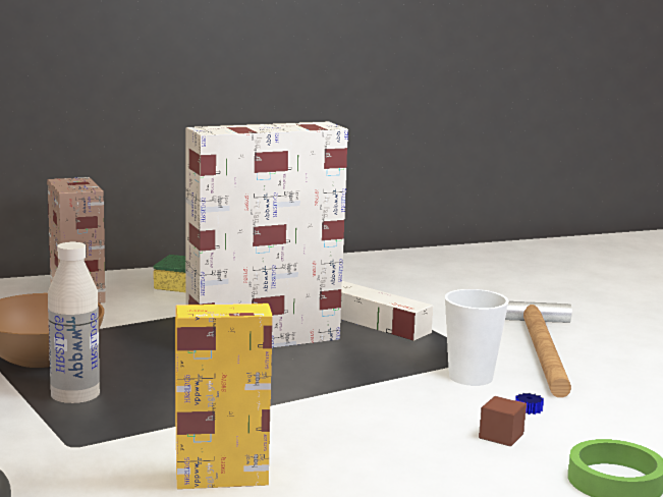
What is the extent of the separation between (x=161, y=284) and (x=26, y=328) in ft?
0.893

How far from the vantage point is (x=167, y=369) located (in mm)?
1383

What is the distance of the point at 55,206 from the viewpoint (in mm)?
1583

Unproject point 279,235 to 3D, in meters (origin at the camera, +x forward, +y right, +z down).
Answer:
(1.427, -0.065, -0.016)

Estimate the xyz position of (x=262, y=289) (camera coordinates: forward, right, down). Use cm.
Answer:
(143.7, -8.8, 5.2)

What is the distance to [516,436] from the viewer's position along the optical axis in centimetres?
121.7

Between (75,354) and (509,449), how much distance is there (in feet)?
1.590

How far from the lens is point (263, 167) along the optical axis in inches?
54.85

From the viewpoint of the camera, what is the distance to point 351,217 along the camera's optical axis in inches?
75.75

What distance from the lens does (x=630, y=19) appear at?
2023mm

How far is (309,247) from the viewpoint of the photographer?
144.9cm

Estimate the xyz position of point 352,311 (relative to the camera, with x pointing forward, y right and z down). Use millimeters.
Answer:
(1564, 29, 86)

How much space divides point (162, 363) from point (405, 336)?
1.078 feet

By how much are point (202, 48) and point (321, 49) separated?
19.7 centimetres

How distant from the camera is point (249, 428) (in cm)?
108.5

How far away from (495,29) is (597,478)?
3.354 feet

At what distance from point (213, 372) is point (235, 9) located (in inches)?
33.31

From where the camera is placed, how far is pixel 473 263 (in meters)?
1.876
